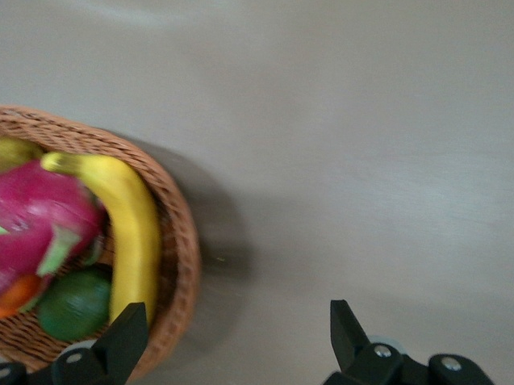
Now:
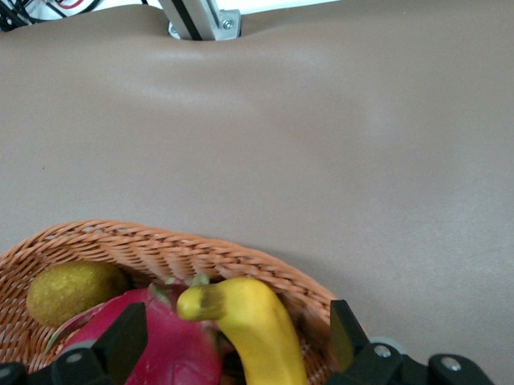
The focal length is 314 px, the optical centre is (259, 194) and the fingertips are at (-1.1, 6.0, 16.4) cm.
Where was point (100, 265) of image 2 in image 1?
[22, 141]
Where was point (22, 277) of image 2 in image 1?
out of view
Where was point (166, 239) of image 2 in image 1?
[64, 125]
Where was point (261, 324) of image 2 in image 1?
[112, 185]
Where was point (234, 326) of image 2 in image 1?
[93, 184]
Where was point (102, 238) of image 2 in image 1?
[19, 120]
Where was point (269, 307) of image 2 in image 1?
[122, 177]
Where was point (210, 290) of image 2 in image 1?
[69, 156]
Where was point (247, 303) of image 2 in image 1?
[100, 169]
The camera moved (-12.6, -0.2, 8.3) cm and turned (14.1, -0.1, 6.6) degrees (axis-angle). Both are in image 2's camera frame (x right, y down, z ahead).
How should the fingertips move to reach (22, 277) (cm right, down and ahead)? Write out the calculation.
Match in image 1: out of view, so can't triangulate
Depth: about 25.3 cm
Right of the camera: about -19.3 cm
Down from the camera: about 6.8 cm
From the fingertips = (right, down, depth) - fingertips = (-19.3, 6.8, 25.3) - (-1.1, 6.0, 16.4) = (-18.2, 0.8, 8.9) cm
Would the fingertips close on that exact spot? no
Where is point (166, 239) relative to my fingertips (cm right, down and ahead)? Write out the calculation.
Match in image 1: (64, 125)
Lens distortion: small
Without the rotation = (64, 125) rotated by (-14.1, 0.1, -6.6) degrees = (65, 226)
Shift in x = 65 - 166 = -101 px
Pixels from centre = 65 - 259 = -194 px
Depth = (focal length * move right - pixels from centre * move ahead) / shift = (314 * (-12.6) - (-194) * 8.3) / (-101) = (-3956.4 - (-1610.2)) / (-101) = -2346.2 / (-101) = 23.2 cm
Right of the camera = (x - centre x) * depth / focal length = (166 - 259) * 23.2 / 314 = -6.9 cm
Down from the camera = (y - centre y) * depth / focal length = (239 - 194) * 23.2 / 314 = 3.3 cm
From the fingertips = (right, down, depth) - fingertips = (-6.9, 3.3, 23.2) - (-1.1, 6.0, 16.4) = (-5.8, -2.7, 6.8) cm
Would the fingertips close on that exact spot? no
